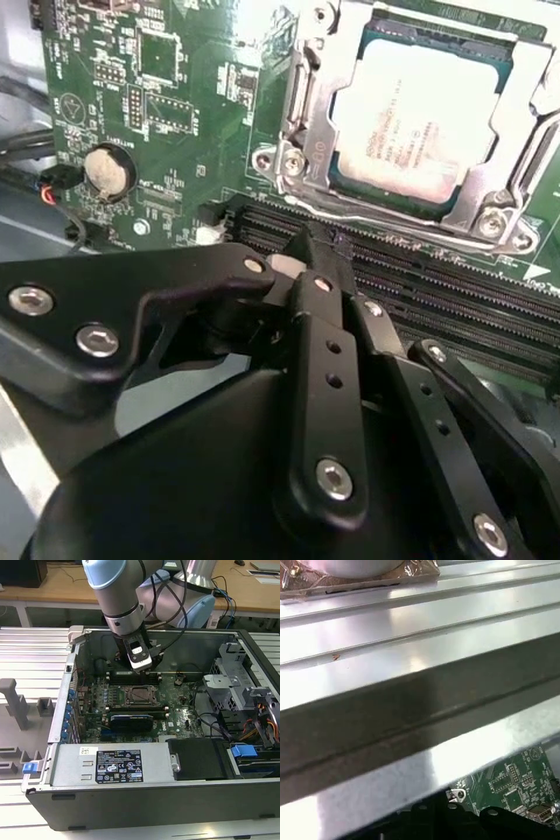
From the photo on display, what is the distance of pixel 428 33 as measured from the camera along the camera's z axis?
0.416ft

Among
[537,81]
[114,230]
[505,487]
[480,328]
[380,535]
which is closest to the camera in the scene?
[380,535]

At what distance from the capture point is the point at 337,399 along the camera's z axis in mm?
78

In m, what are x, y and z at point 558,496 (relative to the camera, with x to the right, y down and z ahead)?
(0.051, 0.039, 0.083)

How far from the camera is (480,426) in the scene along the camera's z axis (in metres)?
0.100

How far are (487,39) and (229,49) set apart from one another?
80 millimetres

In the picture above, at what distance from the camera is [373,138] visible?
0.145 metres

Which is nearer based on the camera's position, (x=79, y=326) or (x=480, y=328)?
(x=79, y=326)

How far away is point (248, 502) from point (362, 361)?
52mm

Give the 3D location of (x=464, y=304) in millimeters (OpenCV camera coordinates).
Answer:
(69, 9, 172)

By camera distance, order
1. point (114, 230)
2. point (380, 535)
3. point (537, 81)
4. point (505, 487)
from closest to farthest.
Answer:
1. point (380, 535)
2. point (505, 487)
3. point (537, 81)
4. point (114, 230)

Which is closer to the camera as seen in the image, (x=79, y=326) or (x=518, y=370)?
(x=79, y=326)

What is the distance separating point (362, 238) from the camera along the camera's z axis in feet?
0.564

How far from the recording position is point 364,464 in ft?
0.219

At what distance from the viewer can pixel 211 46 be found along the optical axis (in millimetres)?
155

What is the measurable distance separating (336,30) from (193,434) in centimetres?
12.0

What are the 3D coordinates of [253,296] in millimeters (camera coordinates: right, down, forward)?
(-6, 4, 108)

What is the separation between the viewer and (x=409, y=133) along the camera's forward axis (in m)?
0.140

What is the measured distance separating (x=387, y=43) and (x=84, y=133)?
12.8 cm

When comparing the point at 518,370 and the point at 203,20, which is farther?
the point at 518,370

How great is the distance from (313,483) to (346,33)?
12.4 cm

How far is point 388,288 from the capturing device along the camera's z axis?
7.06 inches

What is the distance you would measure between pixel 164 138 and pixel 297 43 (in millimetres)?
66
